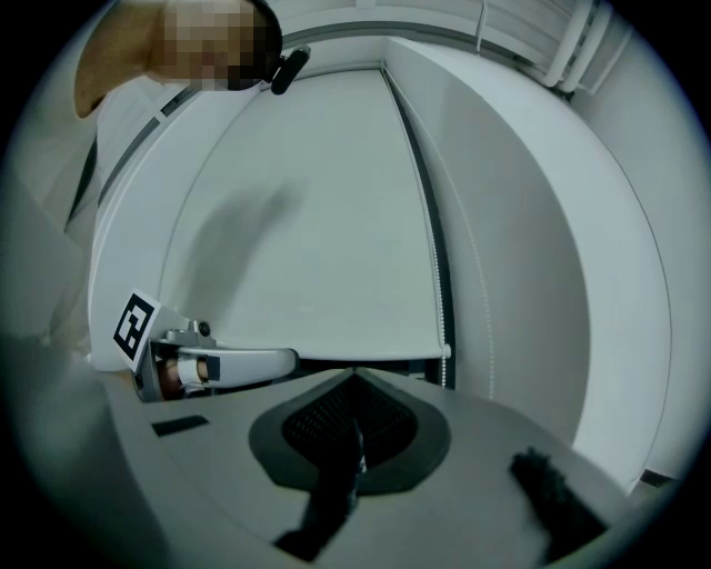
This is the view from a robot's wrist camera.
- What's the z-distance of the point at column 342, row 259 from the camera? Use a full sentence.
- By my estimate, the point at column 342, row 259 is 11.1 inches from the camera.
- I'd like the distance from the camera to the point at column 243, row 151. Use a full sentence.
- Relative to the camera, the point at column 243, row 151 sits at a depth of 15.6 inches.
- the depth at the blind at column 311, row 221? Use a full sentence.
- Seen from the camera, the blind at column 311, row 221 lies at a depth of 12.0 inches.
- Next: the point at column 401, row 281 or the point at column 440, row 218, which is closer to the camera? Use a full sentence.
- Of the two, the point at column 401, row 281 and the point at column 440, row 218, the one nearest the camera is the point at column 401, row 281.
